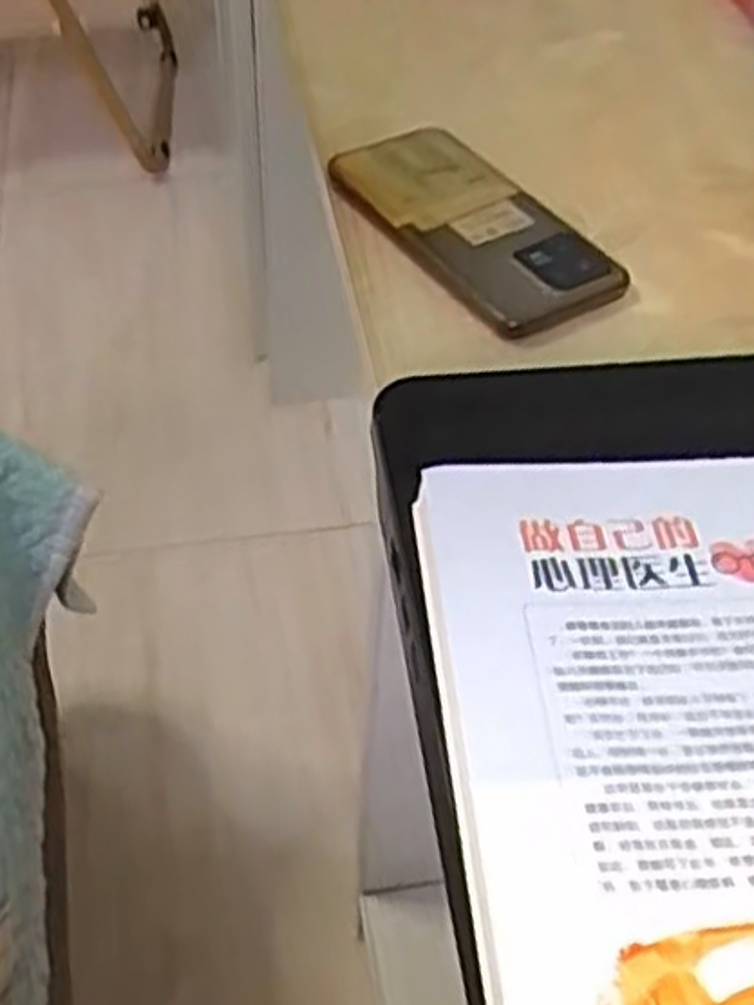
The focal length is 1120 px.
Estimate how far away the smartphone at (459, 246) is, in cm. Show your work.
Edges: (362, 146), (579, 316)
Real span across the view ≈ 13.1 cm
Apparent span = √((579 - 362)² + (316 - 146)²) = 276 px
Distance from the camera = focal length × real span / apparent span = 1120 × 13.1 / 276 = 53.2 cm
